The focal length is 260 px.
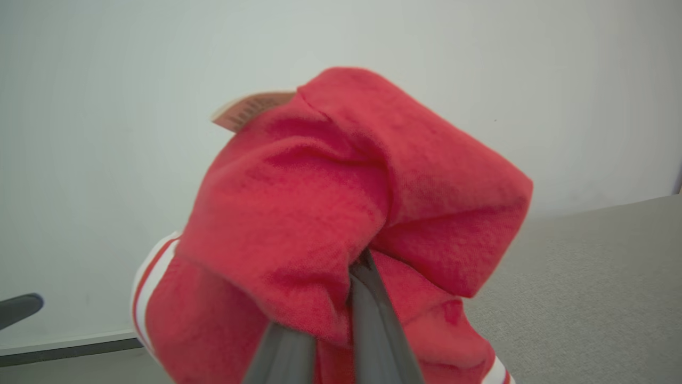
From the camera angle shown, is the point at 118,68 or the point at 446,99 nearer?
the point at 118,68

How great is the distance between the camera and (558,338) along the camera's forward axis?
259 mm

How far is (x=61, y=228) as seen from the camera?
0.61 metres

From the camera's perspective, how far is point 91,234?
2.069 feet

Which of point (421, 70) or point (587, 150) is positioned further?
point (587, 150)

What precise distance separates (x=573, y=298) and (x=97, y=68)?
36.26 inches

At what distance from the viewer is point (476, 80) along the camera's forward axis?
2.153ft

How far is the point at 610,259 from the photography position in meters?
0.36

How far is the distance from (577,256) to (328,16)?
653mm

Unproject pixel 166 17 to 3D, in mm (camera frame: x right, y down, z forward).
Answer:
(-358, -401, 511)

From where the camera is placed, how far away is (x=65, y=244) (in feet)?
2.06

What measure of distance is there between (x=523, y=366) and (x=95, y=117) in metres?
0.86

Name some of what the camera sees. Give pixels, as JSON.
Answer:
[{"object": "fabric", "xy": [330, 214]}]

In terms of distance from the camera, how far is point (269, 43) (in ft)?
1.84

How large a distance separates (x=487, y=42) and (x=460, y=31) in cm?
7.9

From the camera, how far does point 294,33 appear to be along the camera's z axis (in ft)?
1.84

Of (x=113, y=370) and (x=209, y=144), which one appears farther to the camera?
(x=113, y=370)

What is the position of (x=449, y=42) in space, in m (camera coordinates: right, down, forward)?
(0.265, -0.413, 0.617)
